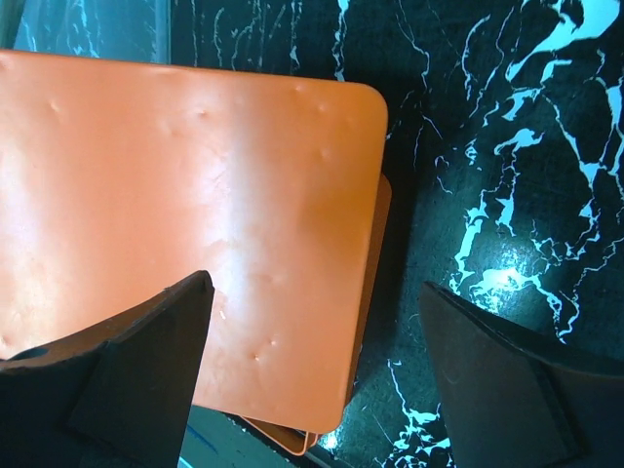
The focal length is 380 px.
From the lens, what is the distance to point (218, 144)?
7.56 inches

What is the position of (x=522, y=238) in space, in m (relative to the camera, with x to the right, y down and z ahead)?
(0.113, 0.000, 0.208)

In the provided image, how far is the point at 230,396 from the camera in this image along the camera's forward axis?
8.88 inches

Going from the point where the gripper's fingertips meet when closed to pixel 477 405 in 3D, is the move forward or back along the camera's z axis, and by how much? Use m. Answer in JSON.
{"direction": "back", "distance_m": 0.056}

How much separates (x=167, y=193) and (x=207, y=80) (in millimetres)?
61

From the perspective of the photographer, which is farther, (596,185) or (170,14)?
(170,14)

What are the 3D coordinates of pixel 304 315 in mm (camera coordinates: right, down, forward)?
(-6, 42, 207)

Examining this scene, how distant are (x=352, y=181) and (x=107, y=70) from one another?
0.442 feet

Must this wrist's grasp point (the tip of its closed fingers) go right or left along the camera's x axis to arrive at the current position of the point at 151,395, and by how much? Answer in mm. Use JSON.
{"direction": "left", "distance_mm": 40}

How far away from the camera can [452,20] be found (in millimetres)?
201

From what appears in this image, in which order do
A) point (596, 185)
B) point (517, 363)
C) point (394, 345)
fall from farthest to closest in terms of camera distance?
1. point (394, 345)
2. point (596, 185)
3. point (517, 363)

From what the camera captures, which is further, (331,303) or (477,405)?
(331,303)

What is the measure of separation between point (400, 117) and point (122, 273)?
0.610 ft

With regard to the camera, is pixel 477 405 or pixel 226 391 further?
pixel 226 391

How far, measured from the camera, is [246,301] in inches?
8.25

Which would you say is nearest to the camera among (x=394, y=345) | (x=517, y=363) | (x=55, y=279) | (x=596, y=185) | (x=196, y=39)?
(x=517, y=363)

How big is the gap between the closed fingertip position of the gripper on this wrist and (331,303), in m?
0.06

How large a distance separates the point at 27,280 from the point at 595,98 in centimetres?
32.4

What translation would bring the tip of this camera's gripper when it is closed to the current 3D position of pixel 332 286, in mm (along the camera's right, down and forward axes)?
(11, 6, 51)

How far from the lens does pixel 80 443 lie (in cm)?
6.9

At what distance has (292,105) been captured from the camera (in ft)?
0.60

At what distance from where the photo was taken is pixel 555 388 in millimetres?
62

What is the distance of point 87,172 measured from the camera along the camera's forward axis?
20.4 cm

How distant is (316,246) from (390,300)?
9.4 cm

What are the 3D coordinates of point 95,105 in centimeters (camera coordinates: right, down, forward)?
(-11.4, -6.8, 19.5)

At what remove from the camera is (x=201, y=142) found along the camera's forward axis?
19.3 centimetres
